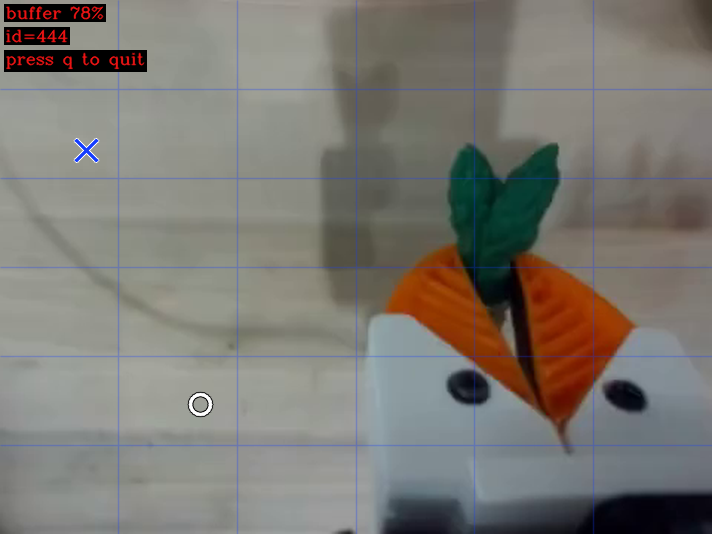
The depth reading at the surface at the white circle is 31.5 centimetres.
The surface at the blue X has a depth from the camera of 26.0 centimetres.
